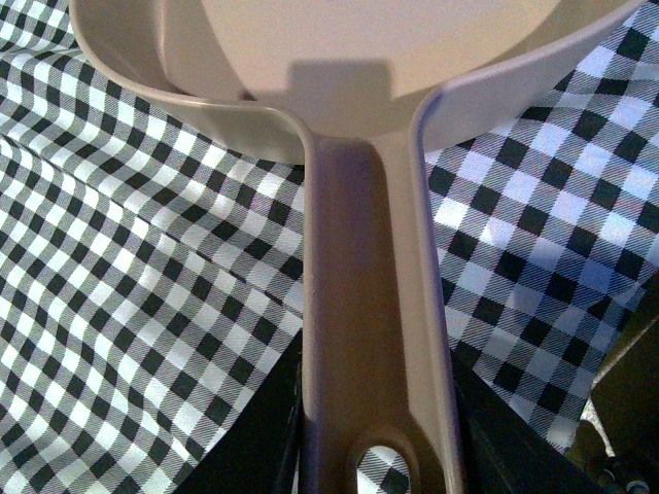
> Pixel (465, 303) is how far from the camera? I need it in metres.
0.162 m
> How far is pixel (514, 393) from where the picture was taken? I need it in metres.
0.154 m
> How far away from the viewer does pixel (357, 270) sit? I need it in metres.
0.097 m
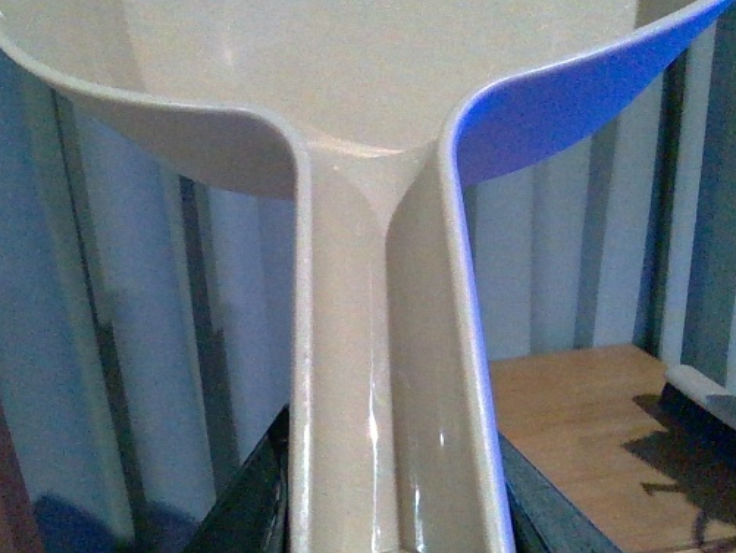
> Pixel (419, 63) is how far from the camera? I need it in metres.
0.187 m
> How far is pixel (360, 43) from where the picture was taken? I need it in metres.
0.191 m
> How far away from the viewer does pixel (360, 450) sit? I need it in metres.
0.087 m
